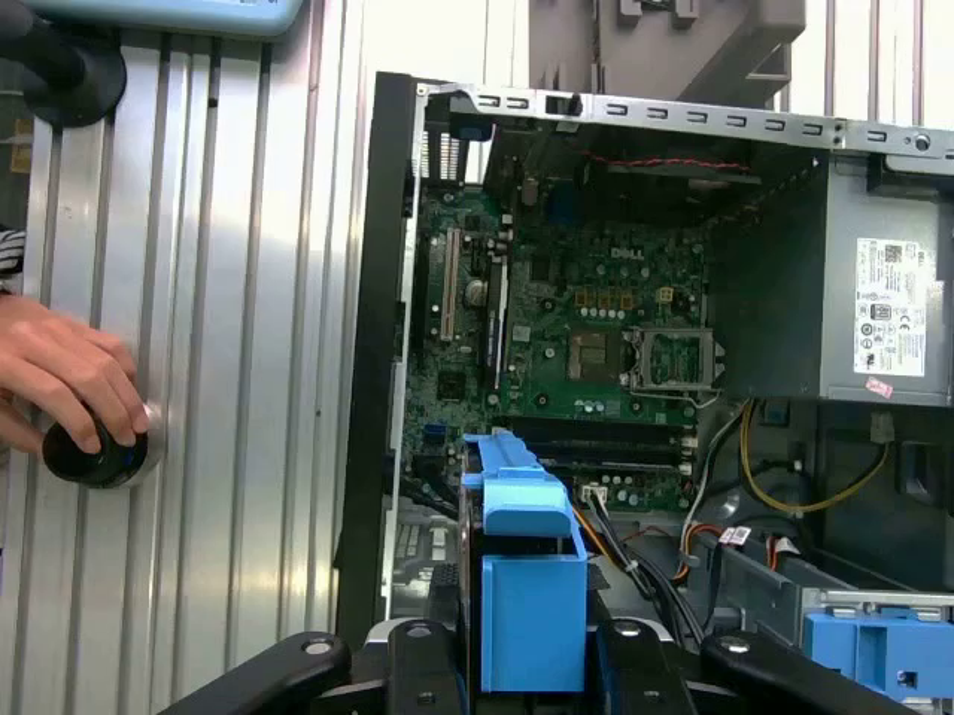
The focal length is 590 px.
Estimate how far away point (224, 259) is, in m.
0.473
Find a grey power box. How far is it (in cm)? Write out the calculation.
Pixel: (832, 304)
Endpoints: (832, 154), (832, 398)
Apparent size = 398 - 154 = 244 px
Real size: about 14.0 cm
Distance from the camera = focal length * real size / apparent size = 590 * 14.0 / 244 = 33.9 cm
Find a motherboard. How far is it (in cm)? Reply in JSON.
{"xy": [558, 326], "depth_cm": 46.6}
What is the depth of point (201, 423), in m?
0.466
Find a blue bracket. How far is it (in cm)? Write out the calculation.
Pixel: (531, 592)
Endpoints: (482, 567), (584, 558)
Apparent size = sqrt((584 - 482)^2 + (567 - 558)^2) = 102 px
Real size: about 2.1 cm
Distance from the camera = focal length * real size / apparent size = 590 * 2.1 / 102 = 12.1 cm
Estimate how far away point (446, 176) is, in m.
0.447
